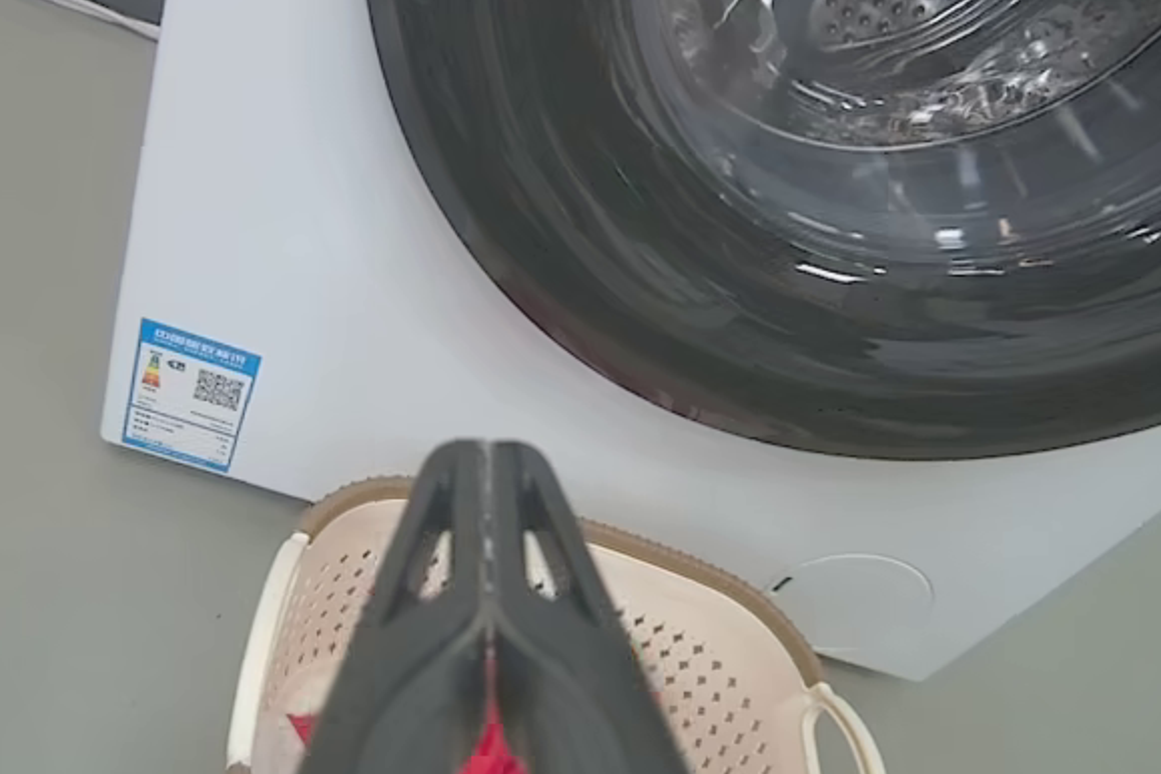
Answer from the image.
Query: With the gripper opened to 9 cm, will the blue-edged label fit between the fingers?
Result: yes
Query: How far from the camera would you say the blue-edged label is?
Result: 56.1 cm
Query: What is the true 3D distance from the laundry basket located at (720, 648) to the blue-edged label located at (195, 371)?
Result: 33.9 cm
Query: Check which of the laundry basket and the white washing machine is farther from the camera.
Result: the laundry basket
